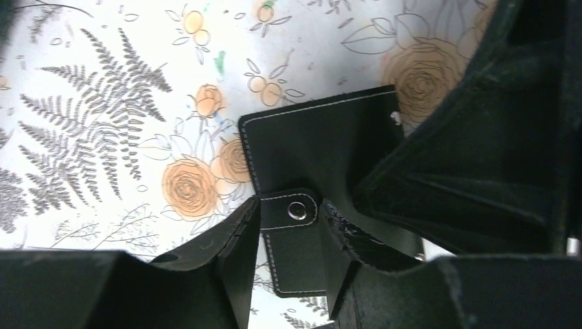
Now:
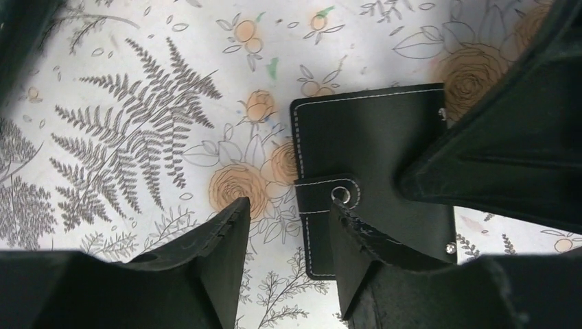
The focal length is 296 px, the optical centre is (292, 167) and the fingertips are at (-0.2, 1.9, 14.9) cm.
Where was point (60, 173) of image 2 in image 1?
[29, 159]
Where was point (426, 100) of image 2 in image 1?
[378, 104]
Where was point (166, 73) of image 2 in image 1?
[120, 65]
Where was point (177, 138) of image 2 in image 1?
[132, 131]
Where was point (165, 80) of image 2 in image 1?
[119, 72]
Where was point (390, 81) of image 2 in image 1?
[338, 77]
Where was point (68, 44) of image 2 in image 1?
[29, 33]
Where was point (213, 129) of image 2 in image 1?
[164, 123]
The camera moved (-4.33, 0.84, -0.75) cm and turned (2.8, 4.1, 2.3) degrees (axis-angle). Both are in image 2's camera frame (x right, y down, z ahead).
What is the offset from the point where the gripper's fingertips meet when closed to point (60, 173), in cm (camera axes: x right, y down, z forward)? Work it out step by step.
In image 1: (29, 159)
Lens distortion: small
Without the rotation = (29, 159) rotated by (-2.8, -4.1, -2.3) degrees = (-12, 185)
Shift in x = -12 - 60 = -72 px
Pixels from centre = -12 - 292 = -304 px
Depth = (focal length * move right - pixels from centre * move ahead) / shift = (296 * (-4.33) - (-304) * (-0.75)) / (-72) = (-1281.68 - 228) / (-72) = -1509.68 / (-72) = 21.0 cm
Right of the camera: about -16.7 cm
Down from the camera: about 0.4 cm
From the fingertips = (right, down, depth) - fingertips = (-16.7, 0.4, 21.0) - (-0.2, 1.9, 14.9) = (-16.5, -1.5, 6.1) cm
Between the fingers? no
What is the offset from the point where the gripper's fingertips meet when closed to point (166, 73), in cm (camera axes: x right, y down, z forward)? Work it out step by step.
In image 1: (120, 65)
Lens distortion: small
Without the rotation = (120, 65) rotated by (-2.8, -4.1, -2.3) degrees = (89, 84)
Shift in x = 89 - 166 = -77 px
Pixels from centre = 89 - 292 = -203 px
Depth = (focal length * move right - pixels from centre * move ahead) / shift = (296 * (-4.33) - (-203) * (-0.75)) / (-77) = (-1281.68 - 152.25) / (-77) = -1433.93 / (-77) = 18.6 cm
Right of the camera = (x - centre x) * depth / focal length = (166 - 292) * 18.6 / 296 = -7.9 cm
Down from the camera = (y - centre y) * depth / focal length = (73 - 167) * 18.6 / 296 = -5.9 cm
From the fingertips = (right, down, depth) - fingertips = (-7.9, -5.9, 18.6) - (-0.2, 1.9, 14.9) = (-7.7, -7.8, 3.7) cm
Between the fingers? no
